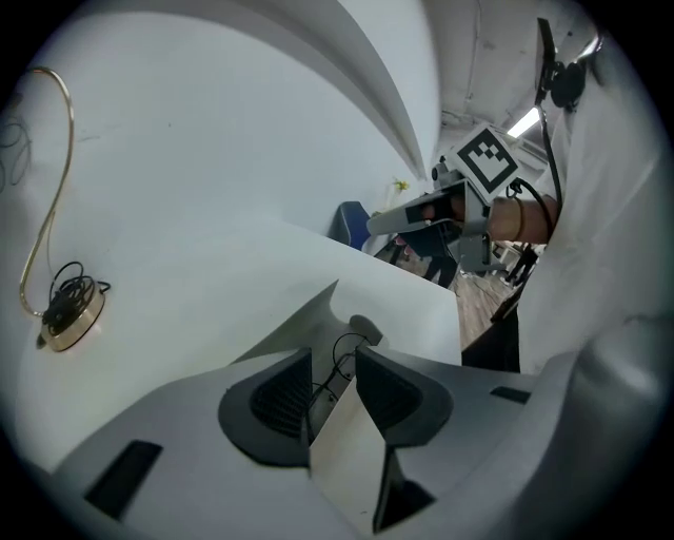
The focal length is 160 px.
**Which one is closer up, the spot at x=238, y=209 or the spot at x=319, y=373?
(A) the spot at x=238, y=209
(B) the spot at x=319, y=373**
B

**Say whether the spot at x=249, y=220 sits closer to the lens than the spot at x=201, y=346 does.
(A) Yes
(B) No**
B

**Quick one: the spot at x=272, y=368 or the spot at x=362, y=201, which is farther out from the camera?
(A) the spot at x=272, y=368
(B) the spot at x=362, y=201**
B

**What is the Euclidean distance between the spot at x=272, y=368 and the spot at x=362, y=201?
(A) 1180 millimeters
(B) 8836 millimeters
(C) 4516 millimeters
(D) 2308 millimeters**
A

**Estimate the distance between the camera and the spot at x=298, y=150.
(A) 49 millimeters
(B) 472 millimeters
(C) 104 millimeters
(D) 222 millimeters**
B

**If I drew a straight line from the spot at x=298, y=150 to the spot at x=249, y=220, how long would it be?
(A) 303 millimeters
(B) 98 millimeters
(C) 172 millimeters
(D) 533 millimeters**
A

